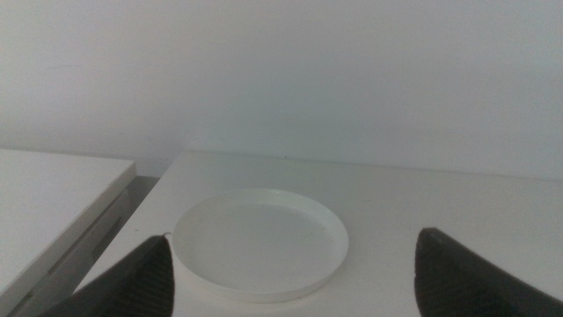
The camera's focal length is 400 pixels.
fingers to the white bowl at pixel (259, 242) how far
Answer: 32.2 centimeters
